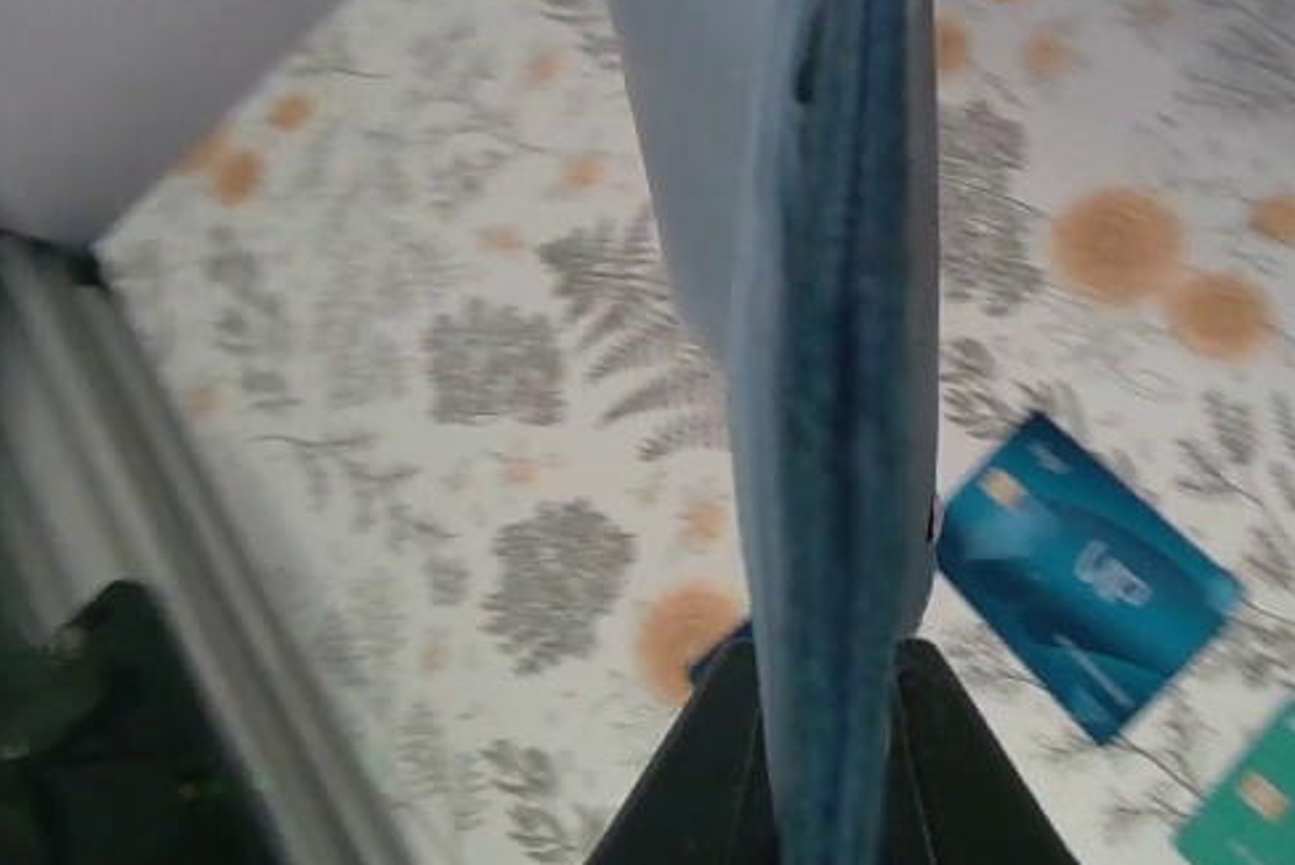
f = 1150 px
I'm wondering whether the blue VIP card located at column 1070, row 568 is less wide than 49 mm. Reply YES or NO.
NO.

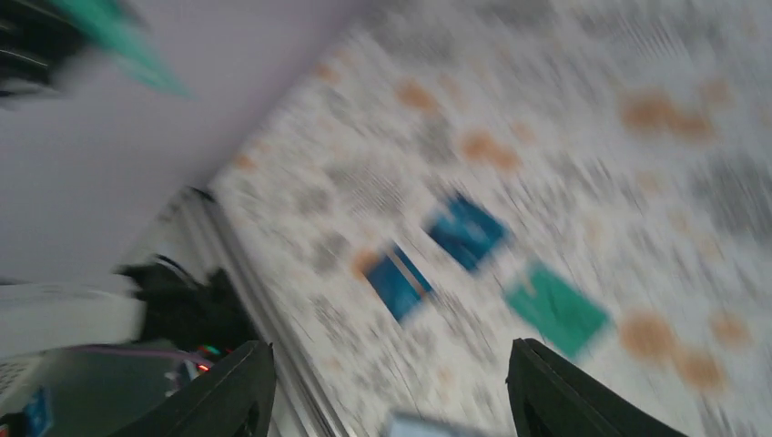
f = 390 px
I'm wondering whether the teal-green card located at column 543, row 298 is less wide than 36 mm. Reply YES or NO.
NO.

